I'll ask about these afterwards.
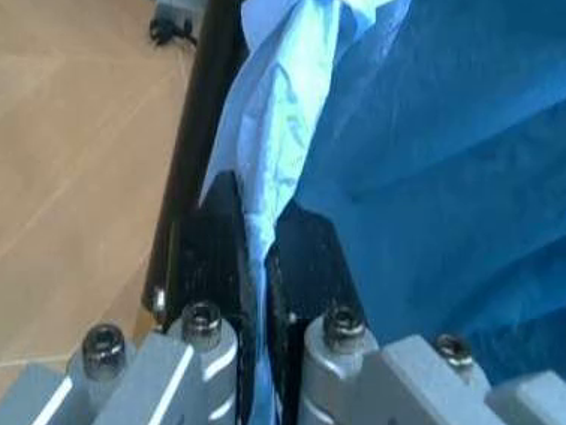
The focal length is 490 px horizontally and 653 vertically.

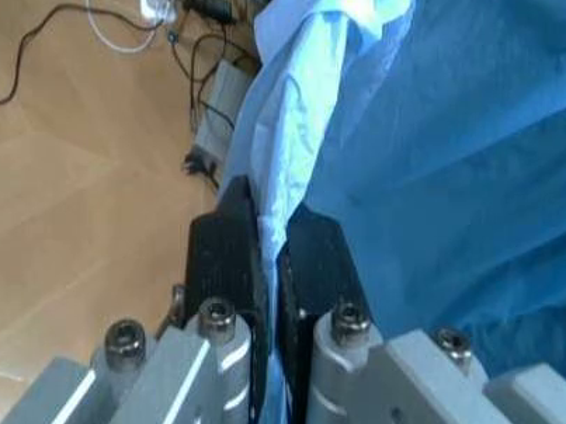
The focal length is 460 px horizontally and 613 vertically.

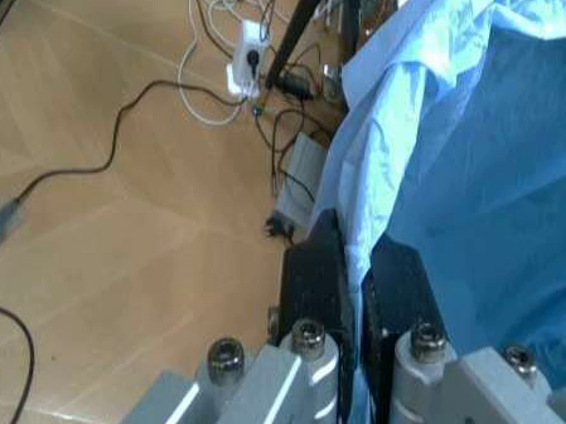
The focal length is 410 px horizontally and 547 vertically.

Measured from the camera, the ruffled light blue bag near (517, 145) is 0.17 meters away.
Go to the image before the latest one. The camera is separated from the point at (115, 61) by 1.12 meters.
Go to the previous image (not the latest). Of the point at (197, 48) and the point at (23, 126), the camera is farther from the point at (197, 48).
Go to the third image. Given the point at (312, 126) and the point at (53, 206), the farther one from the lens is the point at (312, 126).
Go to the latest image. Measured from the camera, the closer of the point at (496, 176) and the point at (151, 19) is the point at (496, 176).
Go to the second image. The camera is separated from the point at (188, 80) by 1.22 meters.
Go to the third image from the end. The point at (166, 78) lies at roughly 0.82 meters from the camera.
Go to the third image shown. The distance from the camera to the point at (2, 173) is 0.94 meters.
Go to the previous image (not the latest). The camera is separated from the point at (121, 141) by 1.04 meters.
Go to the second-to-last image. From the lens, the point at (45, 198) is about 0.89 meters away.
